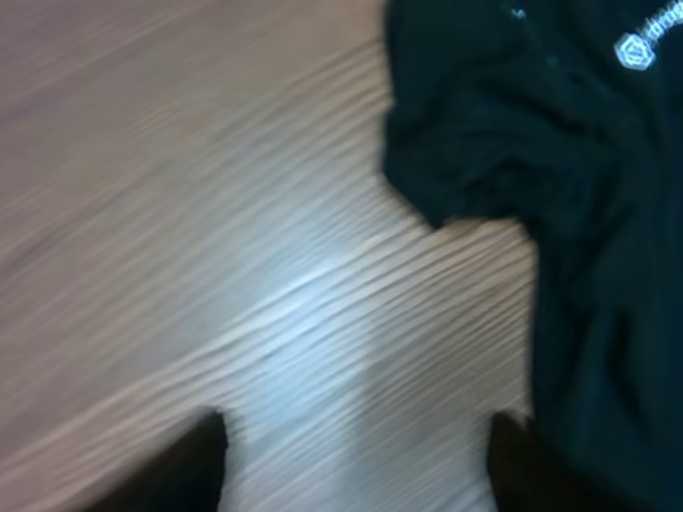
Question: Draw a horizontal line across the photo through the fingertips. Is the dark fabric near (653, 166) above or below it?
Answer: above

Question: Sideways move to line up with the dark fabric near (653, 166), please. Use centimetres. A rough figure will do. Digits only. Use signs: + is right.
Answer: 19

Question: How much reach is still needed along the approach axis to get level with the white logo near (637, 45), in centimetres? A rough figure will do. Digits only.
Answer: 28

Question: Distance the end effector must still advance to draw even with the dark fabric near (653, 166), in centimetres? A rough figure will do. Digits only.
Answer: 23

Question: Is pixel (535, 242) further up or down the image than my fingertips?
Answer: up

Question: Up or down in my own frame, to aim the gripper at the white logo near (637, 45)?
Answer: up

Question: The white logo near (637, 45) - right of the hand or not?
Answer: yes

